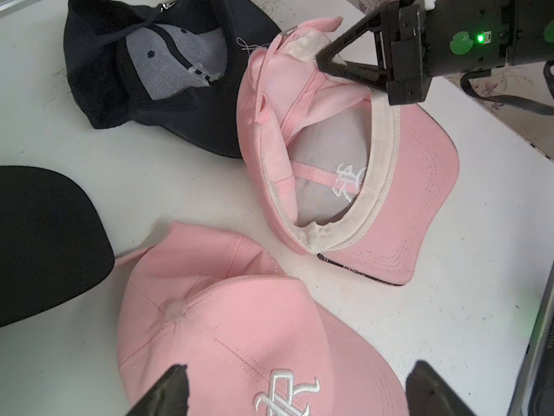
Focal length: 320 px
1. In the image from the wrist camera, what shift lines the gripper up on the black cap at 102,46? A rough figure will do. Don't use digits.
Nineteen centimetres to the left and seven centimetres up
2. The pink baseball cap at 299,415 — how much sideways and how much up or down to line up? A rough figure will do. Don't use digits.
Zero centimetres to the left and fifteen centimetres down
